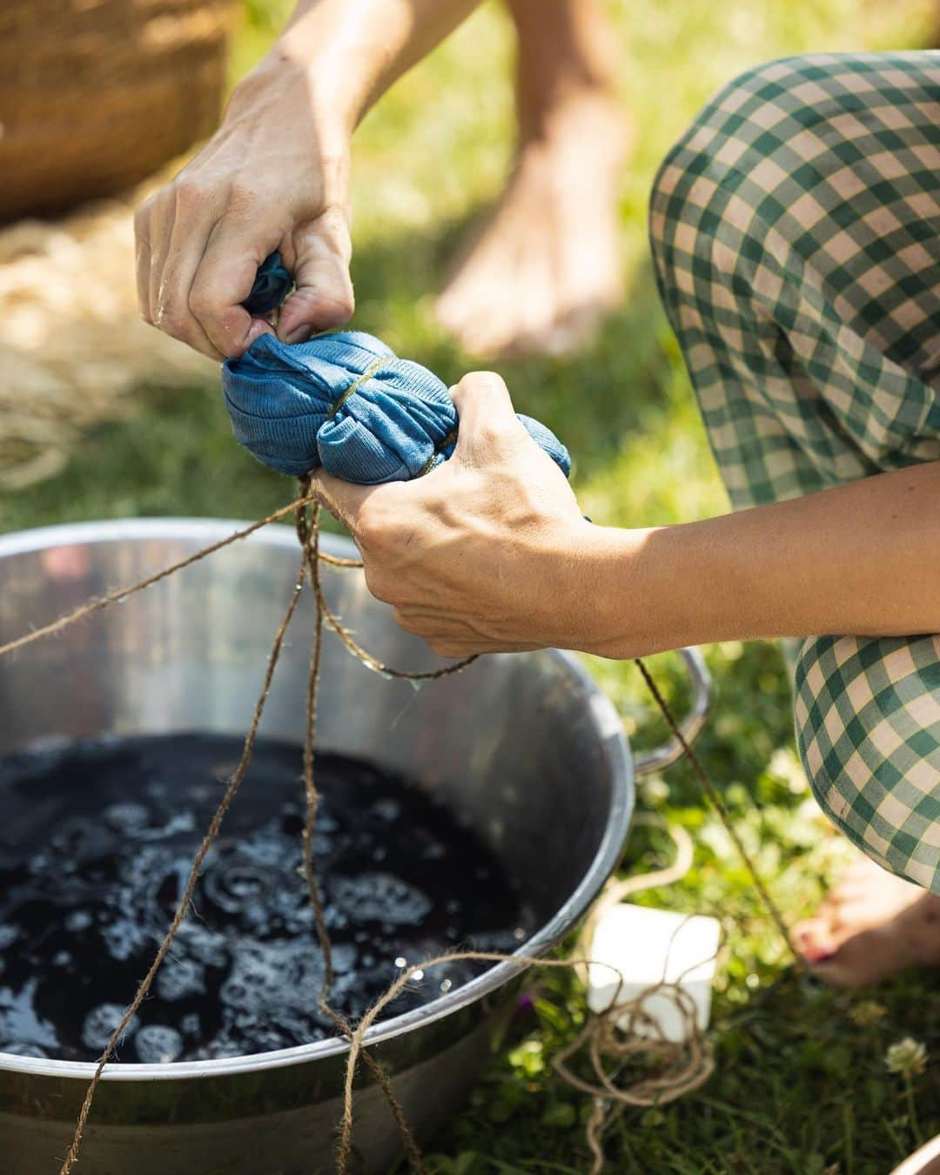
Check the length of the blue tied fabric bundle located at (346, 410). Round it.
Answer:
7 inches.
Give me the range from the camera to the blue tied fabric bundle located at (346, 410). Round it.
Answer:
46 inches.
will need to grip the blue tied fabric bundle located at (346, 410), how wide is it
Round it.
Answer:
3 inches.
